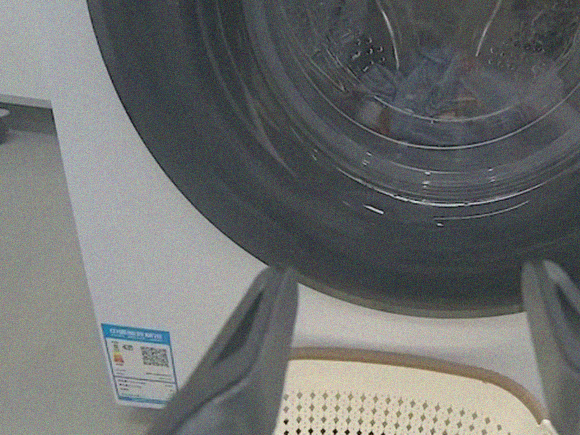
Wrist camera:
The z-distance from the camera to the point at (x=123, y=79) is 39.9 cm.
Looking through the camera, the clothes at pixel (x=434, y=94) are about 42.2 cm away.
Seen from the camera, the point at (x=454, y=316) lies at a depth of 44.8 cm.
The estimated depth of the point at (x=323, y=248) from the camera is 43.4 cm.
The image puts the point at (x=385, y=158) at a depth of 44.4 cm.
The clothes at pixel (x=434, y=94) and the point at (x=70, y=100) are 27.0 cm apart.
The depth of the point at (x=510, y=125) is 41.3 cm.
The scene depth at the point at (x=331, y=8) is 40.0 cm.
